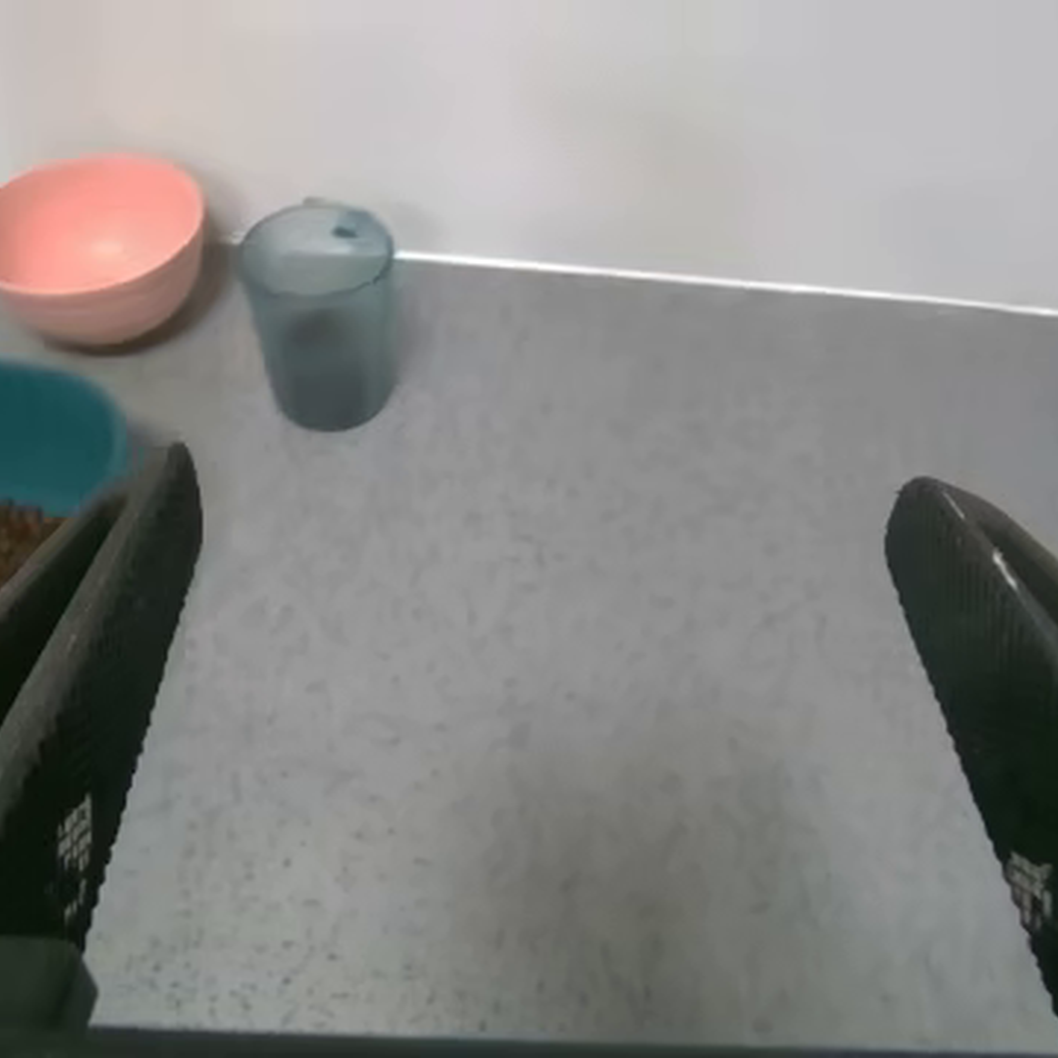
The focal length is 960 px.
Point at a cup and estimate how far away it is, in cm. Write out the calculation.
Location: (321, 248)
Edge pixels: (314, 201), (320, 430)
Size in pixels = √((320 − 314)² + (430 − 201)²) = 229 px
True size ≈ 13.2 cm
Depth = focal length × true size / size in pixels = 960 × 13.2 / 229 = 55.3 cm
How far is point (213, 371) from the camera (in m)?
0.615
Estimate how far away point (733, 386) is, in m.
0.616
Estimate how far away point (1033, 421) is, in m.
0.602
